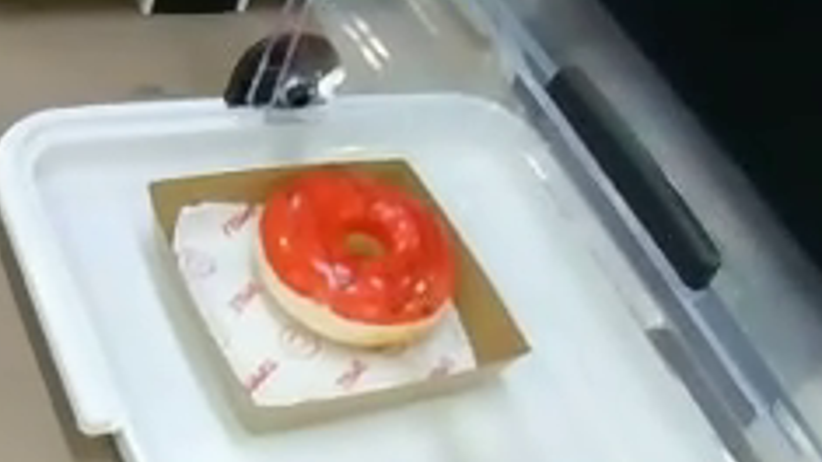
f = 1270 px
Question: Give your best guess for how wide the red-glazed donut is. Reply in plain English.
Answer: That'd be about 9.0 cm.

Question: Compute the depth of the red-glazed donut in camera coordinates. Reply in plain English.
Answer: It's roughly 57.0 cm from the lens.

